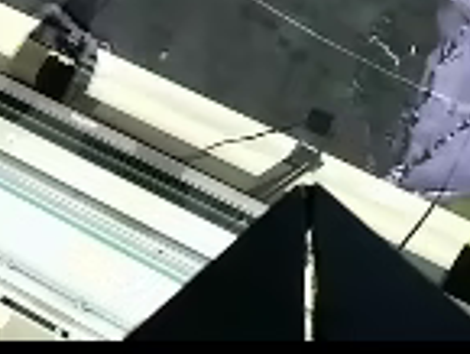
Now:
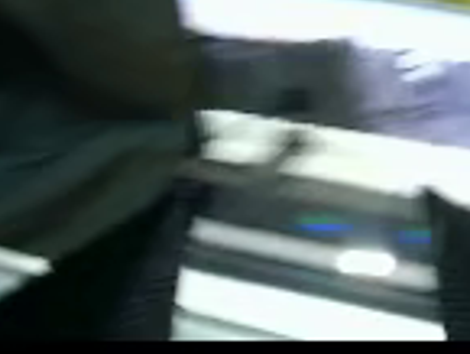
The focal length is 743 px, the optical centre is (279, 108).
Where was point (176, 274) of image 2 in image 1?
on the gripper
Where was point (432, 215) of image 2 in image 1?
on the gripper
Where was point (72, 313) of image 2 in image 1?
on the gripper
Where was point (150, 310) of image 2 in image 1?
on the gripper
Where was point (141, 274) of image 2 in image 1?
on the gripper
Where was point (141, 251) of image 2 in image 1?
on the gripper
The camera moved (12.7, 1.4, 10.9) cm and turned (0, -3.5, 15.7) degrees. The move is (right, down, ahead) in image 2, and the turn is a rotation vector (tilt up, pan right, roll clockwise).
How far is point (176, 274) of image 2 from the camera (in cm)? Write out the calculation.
In image 1: it moves with the camera, so can't triangulate
Depth by eye ≈ 15.2 cm
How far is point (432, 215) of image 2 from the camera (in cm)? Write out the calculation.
In image 1: it moves with the camera, so can't triangulate
Depth by eye ≈ 15.6 cm
